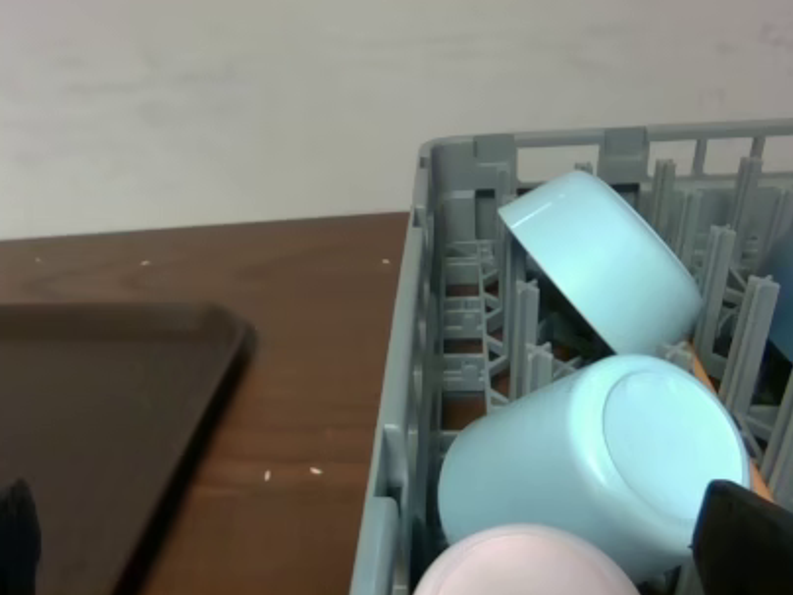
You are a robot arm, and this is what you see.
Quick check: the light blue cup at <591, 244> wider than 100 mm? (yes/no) No
